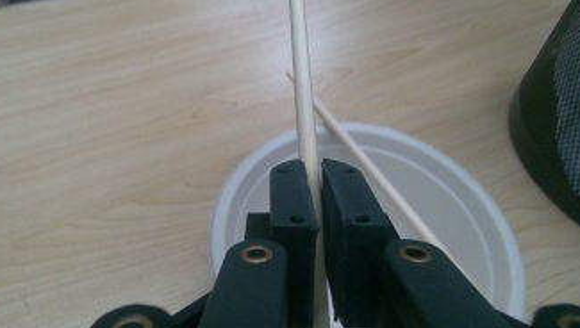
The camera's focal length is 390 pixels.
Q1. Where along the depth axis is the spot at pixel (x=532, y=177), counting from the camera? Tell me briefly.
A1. The spot at pixel (x=532, y=177) sits 26.3cm from the camera.

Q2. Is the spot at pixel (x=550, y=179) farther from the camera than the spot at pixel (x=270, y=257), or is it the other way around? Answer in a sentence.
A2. Of the two, the spot at pixel (x=550, y=179) and the spot at pixel (x=270, y=257), the farther is the spot at pixel (x=550, y=179).

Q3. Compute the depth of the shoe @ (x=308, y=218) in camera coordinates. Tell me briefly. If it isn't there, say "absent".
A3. absent

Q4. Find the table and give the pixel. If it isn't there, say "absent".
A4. (x=74, y=91)

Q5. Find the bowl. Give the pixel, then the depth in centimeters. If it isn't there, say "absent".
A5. (x=466, y=225), 19.1cm

